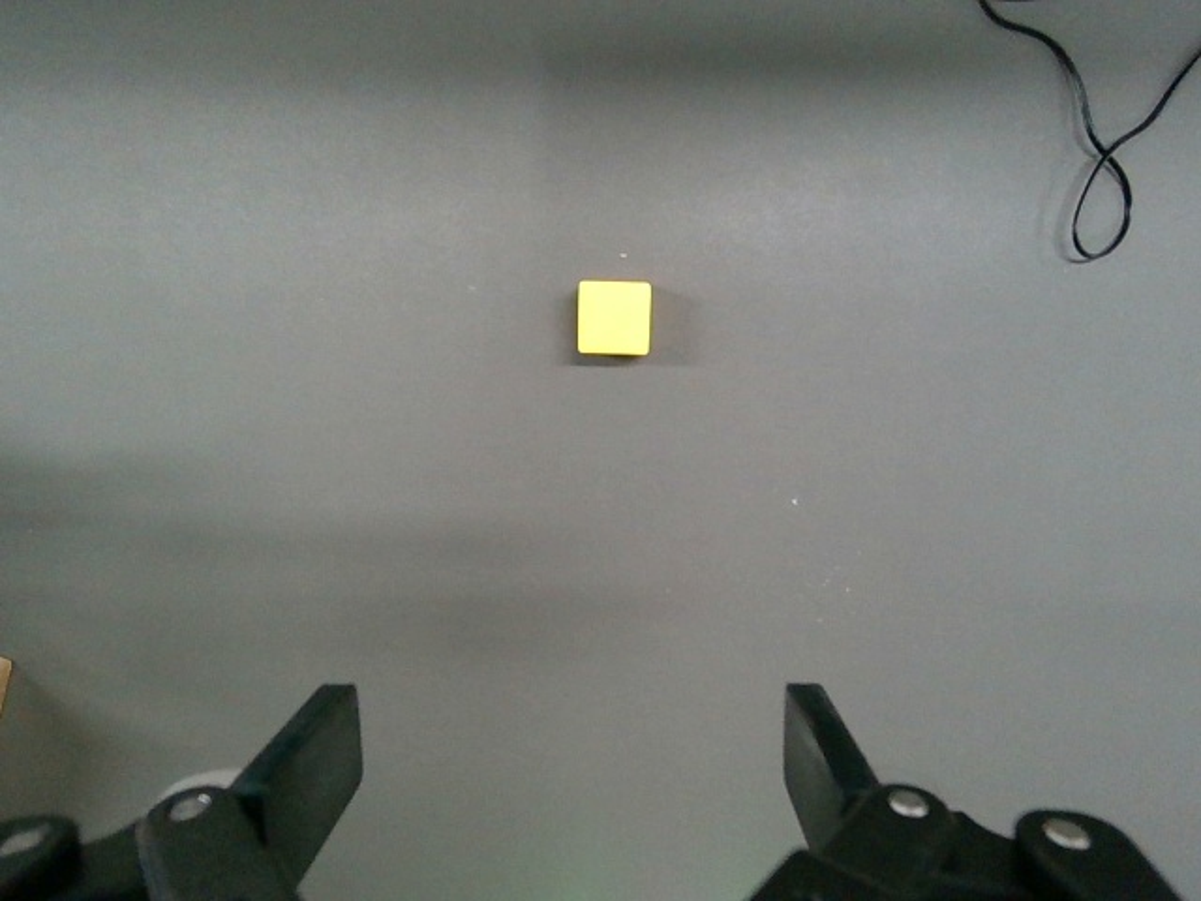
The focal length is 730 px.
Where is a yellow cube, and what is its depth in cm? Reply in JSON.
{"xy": [614, 308], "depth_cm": 51.0}
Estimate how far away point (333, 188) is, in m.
0.551
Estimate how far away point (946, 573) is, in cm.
58.1
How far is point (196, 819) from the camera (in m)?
0.104
